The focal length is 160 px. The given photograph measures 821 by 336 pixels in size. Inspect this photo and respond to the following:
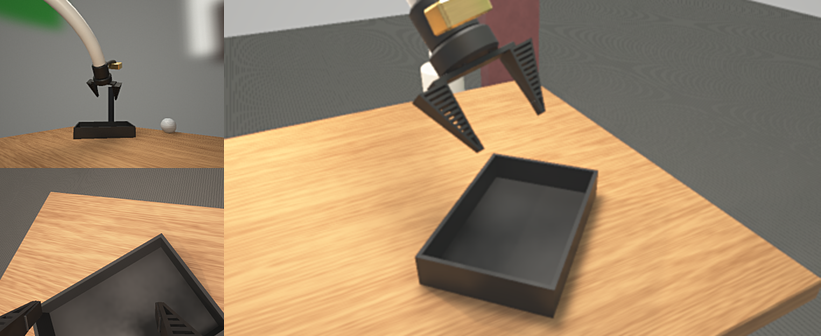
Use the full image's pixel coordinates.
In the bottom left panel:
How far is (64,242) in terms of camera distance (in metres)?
0.338

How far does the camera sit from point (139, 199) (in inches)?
55.10

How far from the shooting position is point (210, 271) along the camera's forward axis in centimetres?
23.8

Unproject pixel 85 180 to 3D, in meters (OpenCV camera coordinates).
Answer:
(-0.266, -0.729, 1.680)

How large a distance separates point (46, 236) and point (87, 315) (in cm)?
18.9

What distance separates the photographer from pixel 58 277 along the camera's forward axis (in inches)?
12.23

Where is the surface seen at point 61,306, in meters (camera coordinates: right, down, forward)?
(-0.080, 0.089, 0.283)

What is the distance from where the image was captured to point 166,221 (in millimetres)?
294

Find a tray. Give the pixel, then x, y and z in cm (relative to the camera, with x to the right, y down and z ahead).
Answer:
[121,320], at (1.6, 10.2, 24.7)

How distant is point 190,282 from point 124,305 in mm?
105

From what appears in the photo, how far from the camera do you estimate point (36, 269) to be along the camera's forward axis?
0.330 m

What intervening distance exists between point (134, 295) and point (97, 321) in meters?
0.068

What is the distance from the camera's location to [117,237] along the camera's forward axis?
309mm

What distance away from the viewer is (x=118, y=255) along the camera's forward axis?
0.294 meters
